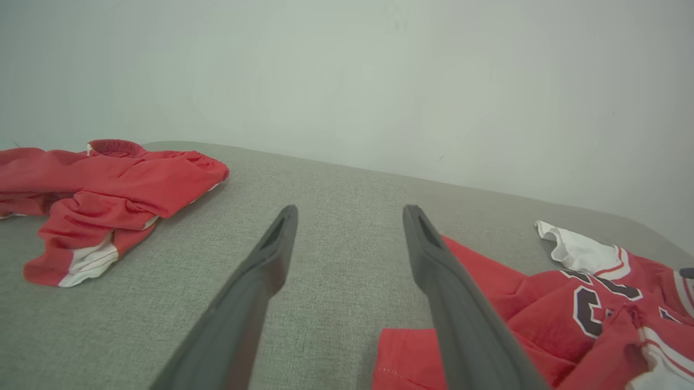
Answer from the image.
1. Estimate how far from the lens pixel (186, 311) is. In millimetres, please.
188 mm, roughly.
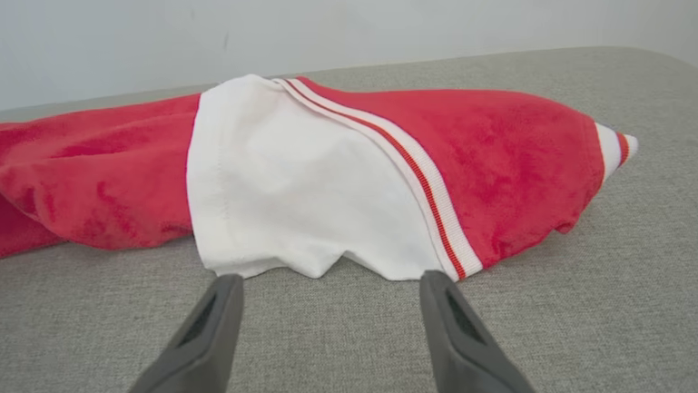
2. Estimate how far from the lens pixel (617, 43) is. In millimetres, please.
613 mm, roughly.
